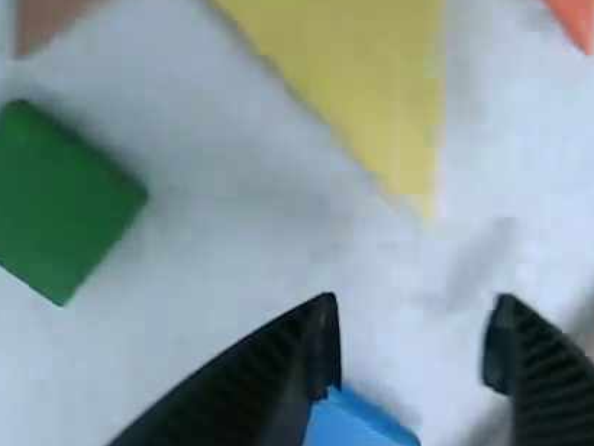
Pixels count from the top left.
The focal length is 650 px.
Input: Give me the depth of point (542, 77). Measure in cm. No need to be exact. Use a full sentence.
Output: The distance from the camera to point (542, 77) is 13cm.
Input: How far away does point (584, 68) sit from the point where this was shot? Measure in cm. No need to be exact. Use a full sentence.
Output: The distance from the camera to point (584, 68) is 13cm.
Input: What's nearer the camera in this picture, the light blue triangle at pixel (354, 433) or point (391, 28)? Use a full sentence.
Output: When the light blue triangle at pixel (354, 433) and point (391, 28) are compared by distance to the camera, the closer is point (391, 28).
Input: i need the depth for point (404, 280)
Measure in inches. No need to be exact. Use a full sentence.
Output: In this image, the depth of point (404, 280) is roughly 6in.
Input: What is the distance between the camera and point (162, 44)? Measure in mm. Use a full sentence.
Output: In this image, the depth of point (162, 44) is roughly 136mm.
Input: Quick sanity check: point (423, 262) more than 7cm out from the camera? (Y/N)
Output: Y.
